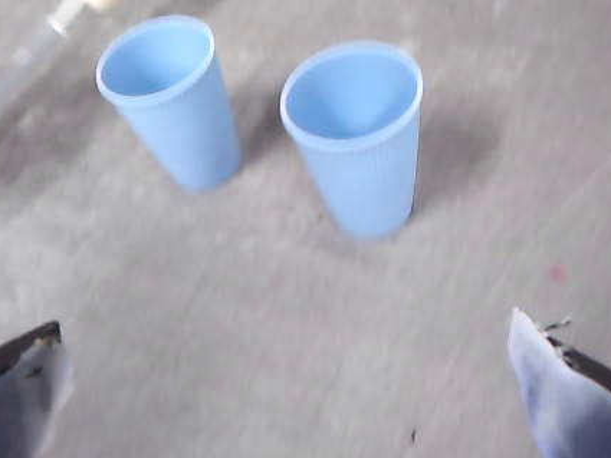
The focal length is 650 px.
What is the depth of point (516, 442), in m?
0.34
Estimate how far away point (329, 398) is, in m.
0.38
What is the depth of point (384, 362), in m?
0.38
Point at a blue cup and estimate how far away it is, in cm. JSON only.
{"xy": [158, 73], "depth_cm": 46.6}
